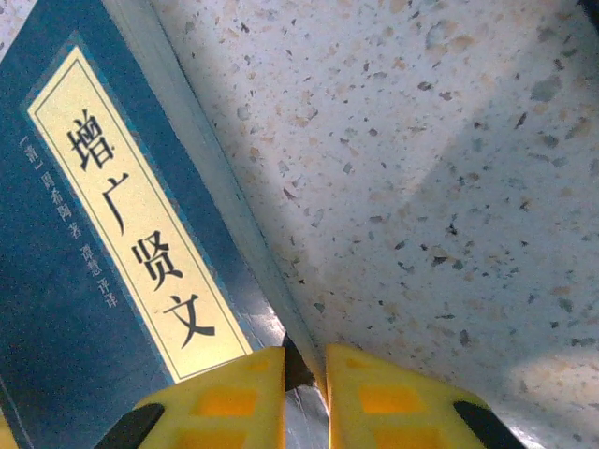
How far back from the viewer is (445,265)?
8.2cm

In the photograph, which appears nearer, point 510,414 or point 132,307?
point 510,414

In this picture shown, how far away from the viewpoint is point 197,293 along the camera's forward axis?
0.315ft

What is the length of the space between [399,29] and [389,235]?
45 millimetres

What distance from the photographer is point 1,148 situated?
11.7 cm

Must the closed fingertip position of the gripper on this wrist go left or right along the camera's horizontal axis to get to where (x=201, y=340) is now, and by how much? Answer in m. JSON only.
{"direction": "left", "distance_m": 0.028}

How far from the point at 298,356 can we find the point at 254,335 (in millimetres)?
12

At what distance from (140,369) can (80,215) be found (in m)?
0.049

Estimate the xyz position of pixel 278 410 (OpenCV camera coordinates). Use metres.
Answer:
(-0.004, 0.034, 0.067)

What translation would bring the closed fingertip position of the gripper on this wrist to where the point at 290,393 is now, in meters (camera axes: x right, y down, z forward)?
(-0.004, 0.008, 0.002)

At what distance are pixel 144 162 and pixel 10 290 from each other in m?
0.077

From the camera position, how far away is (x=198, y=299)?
0.316 feet

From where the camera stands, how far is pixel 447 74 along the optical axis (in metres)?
0.076

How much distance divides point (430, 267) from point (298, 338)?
3.7 cm

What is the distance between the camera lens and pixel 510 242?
0.076 meters

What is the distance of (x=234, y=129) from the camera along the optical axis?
0.097 m

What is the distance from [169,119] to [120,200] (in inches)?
1.08

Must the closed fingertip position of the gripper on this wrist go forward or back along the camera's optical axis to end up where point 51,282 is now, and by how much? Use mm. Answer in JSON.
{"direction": "forward", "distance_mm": 23}

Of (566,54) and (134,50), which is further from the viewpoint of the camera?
(134,50)

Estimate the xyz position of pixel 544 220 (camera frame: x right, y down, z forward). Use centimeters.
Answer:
(4.9, -0.2, 7.3)

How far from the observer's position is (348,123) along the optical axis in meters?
0.085

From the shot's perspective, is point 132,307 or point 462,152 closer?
point 462,152

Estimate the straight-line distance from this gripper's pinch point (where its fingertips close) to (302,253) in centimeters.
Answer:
2.8

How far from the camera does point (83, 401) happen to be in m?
0.120

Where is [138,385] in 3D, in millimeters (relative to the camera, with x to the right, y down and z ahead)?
(-49, 48, 110)
